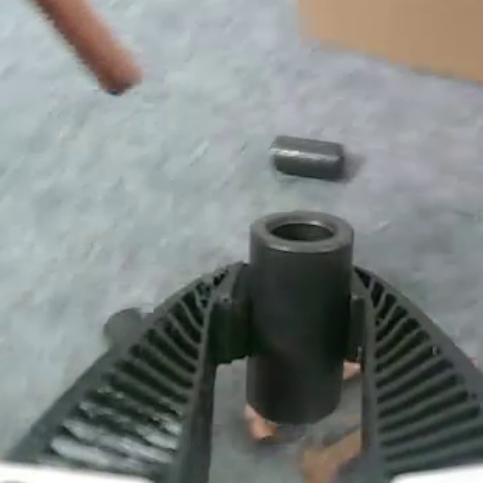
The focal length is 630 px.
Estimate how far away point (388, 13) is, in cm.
32.7
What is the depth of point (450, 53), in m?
0.328
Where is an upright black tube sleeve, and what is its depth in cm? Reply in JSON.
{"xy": [296, 310], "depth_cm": 12.0}
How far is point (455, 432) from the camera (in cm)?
8.6
